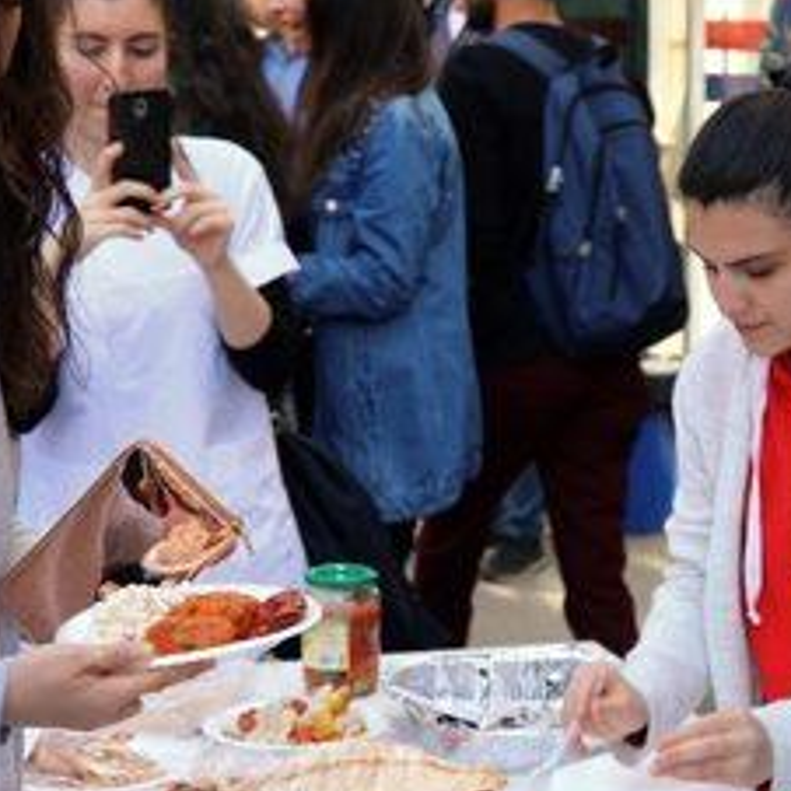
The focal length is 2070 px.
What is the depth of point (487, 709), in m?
2.486
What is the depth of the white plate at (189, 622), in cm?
223.2
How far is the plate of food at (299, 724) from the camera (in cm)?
243.8
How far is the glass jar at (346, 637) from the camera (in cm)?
254.3
